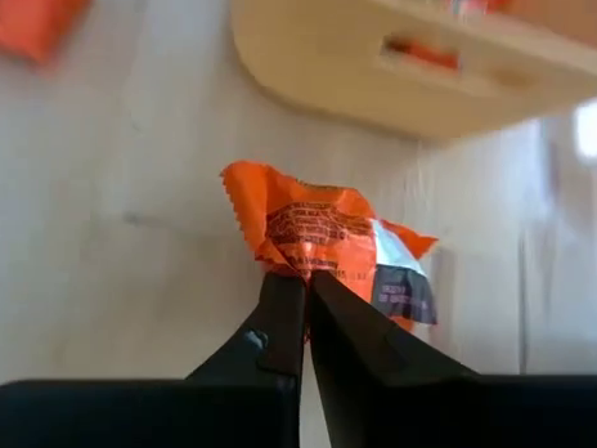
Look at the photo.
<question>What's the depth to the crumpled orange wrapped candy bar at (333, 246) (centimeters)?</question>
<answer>Maybe 11.2 cm.</answer>
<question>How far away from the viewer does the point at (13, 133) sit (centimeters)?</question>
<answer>Roughly 13.2 cm.</answer>
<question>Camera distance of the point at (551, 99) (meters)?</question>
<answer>It's roughly 0.128 m from the lens.</answer>
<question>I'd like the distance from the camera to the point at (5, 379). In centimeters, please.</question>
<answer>The depth is 11.8 cm.</answer>
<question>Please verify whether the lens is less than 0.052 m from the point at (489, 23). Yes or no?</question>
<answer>No</answer>
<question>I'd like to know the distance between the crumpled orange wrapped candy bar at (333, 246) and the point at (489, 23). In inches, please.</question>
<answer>Looks like 2.5 in.</answer>
